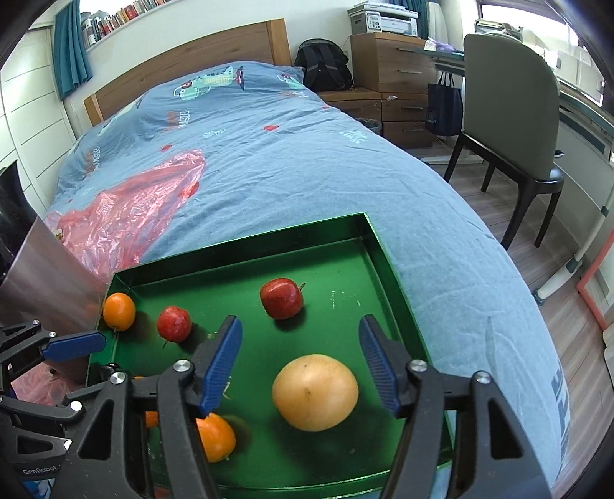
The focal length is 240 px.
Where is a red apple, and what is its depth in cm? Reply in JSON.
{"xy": [281, 299], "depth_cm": 17.8}
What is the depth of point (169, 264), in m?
0.228
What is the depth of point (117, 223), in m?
0.333
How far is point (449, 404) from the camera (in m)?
0.061
